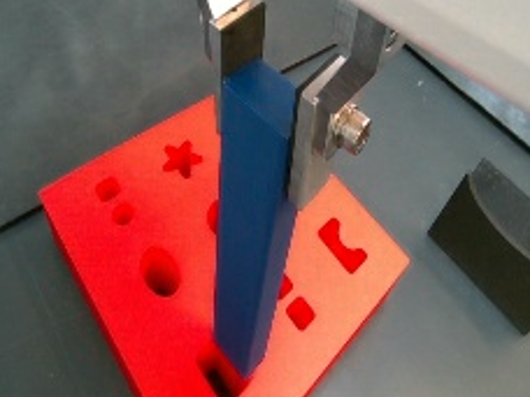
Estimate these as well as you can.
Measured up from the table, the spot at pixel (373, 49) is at 238 millimetres.
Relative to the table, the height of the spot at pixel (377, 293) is 49 millimetres.
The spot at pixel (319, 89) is 228 millimetres above the table.
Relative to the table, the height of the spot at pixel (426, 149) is 0 millimetres.
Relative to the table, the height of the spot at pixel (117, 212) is 45 millimetres.
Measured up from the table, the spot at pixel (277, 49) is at 25 millimetres.
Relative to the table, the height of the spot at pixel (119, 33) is 74 millimetres.
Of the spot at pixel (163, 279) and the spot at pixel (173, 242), the spot at pixel (163, 279) is lower.
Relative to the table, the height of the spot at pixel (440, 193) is 0 millimetres.
